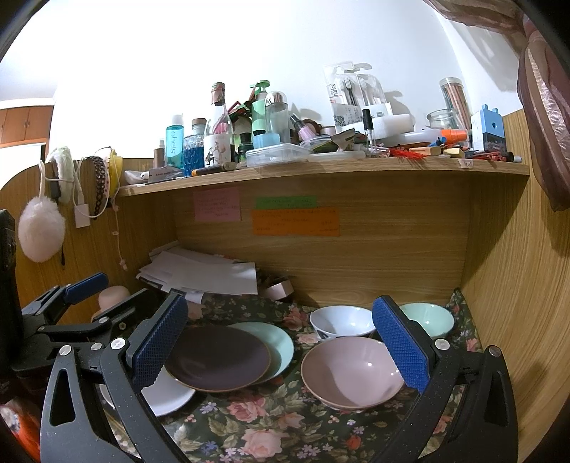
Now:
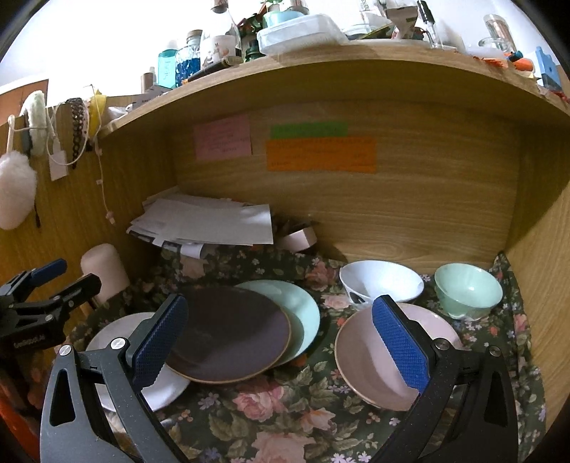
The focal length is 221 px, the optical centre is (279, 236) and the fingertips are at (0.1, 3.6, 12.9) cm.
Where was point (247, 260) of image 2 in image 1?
[236, 306]
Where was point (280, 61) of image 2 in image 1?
[260, 173]
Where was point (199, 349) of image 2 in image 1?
[201, 368]
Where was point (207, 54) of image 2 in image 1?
[209, 150]
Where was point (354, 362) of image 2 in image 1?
[317, 379]
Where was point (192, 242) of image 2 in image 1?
[194, 291]
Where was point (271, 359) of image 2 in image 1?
[255, 377]
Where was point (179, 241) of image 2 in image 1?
[184, 289]
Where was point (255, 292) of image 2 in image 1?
[243, 330]
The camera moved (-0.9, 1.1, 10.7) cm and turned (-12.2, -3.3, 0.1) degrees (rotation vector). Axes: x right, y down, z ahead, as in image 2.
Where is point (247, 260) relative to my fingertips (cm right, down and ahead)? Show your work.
Match in image 1: (236, 306)
Lens distortion: small
Without the rotation = (236, 306) rotated by (12.2, 3.3, -0.1) degrees = (251, 256)
Disparity in x = 251 - 247 = 4 px, too small to triangulate
Depth by eye ≈ 36.5 cm
Right of the camera ≈ -5.4 cm
Down from the camera ≈ 4.2 cm
From the fingertips = (right, down, depth) - fingertips = (-5.4, 4.2, 36.5) - (0.1, 3.6, 12.9) = (-5.5, 0.6, 23.6) cm
Would closing now pinch that exact spot? no
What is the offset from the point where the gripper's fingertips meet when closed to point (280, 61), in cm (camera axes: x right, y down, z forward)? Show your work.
Match in image 1: (260, 173)
Lens distortion: too large to triangulate
Depth by eye ≈ 14.1 cm
Right of the camera ≈ 0.1 cm
Down from the camera ≈ -14.5 cm
From the fingertips = (right, down, depth) - fingertips = (0.1, -14.5, 14.1) - (0.1, 3.6, 12.9) = (0.0, -18.1, 1.2) cm
Would closing now pinch that exact spot? no
